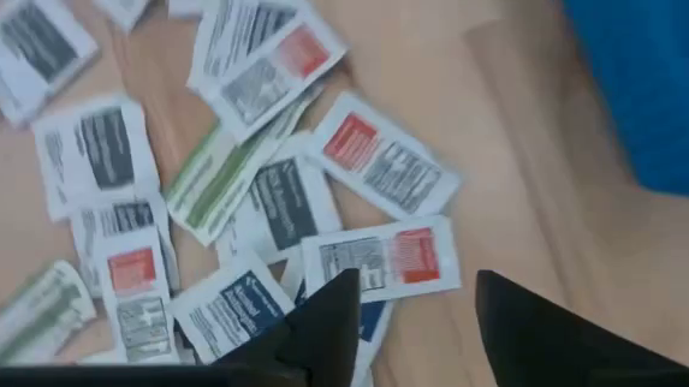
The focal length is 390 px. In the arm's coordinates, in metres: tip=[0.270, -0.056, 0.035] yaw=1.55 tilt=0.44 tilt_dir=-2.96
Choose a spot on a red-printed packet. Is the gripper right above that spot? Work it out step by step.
Red-printed packet: pixel (401, 252)
Going straight down, the gripper lands at: (417, 271)
Offset right in the image: about -0.007 m
Offset up in the image: about 0.008 m
Image right, in the arm's axes = (cos(yaw), sin(yaw)) = (cos(1.55), sin(1.55)) = (0.021, 1.000)
Image up, in the arm's axes = (-sin(yaw), cos(yaw)) = (-1.000, 0.021)
Move = offset right * image right + offset up * image up = -0.007 * (0.021, 1.000) + 0.008 * (-1.000, 0.021) = (-0.008, -0.007) m
New position = tip + move = (0.270, -0.056) + (-0.008, -0.007) = (0.262, -0.063) m
Length of the move = sqrt((-0.008)^2 + (-0.007)^2) = 0.011 m
Lined up (within 0.02 m)? 0.011 < 0.02, so yes
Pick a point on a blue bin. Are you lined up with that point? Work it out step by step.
Blue bin: pixel (673, 49)
Going straight down, the gripper lands at: (417, 271)
Offset right in the image: about 0.069 m
Offset up in the image: about 0.064 m
Image right, in the arm's axes = (cos(yaw), sin(yaw)) = (cos(1.55), sin(1.55)) = (0.021, 1.000)
Image up, in the arm's axes = (-sin(yaw), cos(yaw)) = (-1.000, 0.021)
Move = offset right * image right + offset up * image up = 0.069 * (0.021, 1.000) + 0.064 * (-1.000, 0.021) = (-0.063, 0.070) m
New position = tip + move = (0.270, -0.056) + (-0.063, 0.070) = (0.207, 0.014) m
Length of the move = sqrt((-0.063)^2 + 0.070^2) = 0.094 m
Lined up (within 0.02 m)? 0.094 >= 0.02, so no
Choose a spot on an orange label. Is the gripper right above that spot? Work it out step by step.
Orange label: pixel (131, 266)
Going straight down, the gripper lands at: (417, 271)
Offset right in the image: about -0.127 m
Offset up in the image: about 0.001 m
Image right, in the arm's axes = (cos(yaw), sin(yaw)) = (cos(1.55), sin(1.55)) = (0.021, 1.000)
Image up, in the arm's axes = (-sin(yaw), cos(yaw)) = (-1.000, 0.021)
Move = offset right * image right + offset up * image up = -0.127 * (0.021, 1.000) + 0.001 * (-1.000, 0.021) = (-0.004, -0.127) m
New position = tip + move = (0.270, -0.056) + (-0.004, -0.127) = (0.266, -0.183) m
Length of the move = sqrt((-0.004)^2 + (-0.127)^2) = 0.127 m
Lined up (within 0.02 m)? 0.127 >= 0.02, so no
